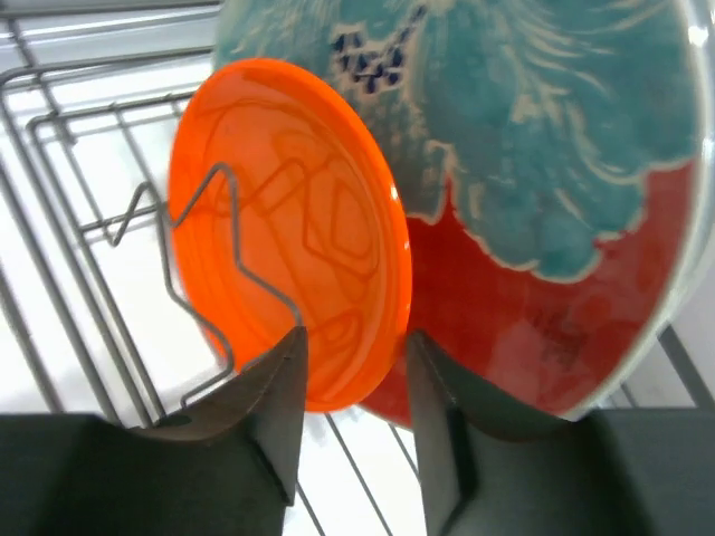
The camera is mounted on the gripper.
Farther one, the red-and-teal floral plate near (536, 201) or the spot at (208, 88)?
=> spot at (208, 88)
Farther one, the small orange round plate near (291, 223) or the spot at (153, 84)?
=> spot at (153, 84)
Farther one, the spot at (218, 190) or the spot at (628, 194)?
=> spot at (218, 190)
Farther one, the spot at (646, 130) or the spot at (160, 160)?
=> spot at (160, 160)
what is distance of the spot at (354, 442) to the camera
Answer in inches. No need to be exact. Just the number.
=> 10
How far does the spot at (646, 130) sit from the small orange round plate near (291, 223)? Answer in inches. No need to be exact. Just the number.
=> 5
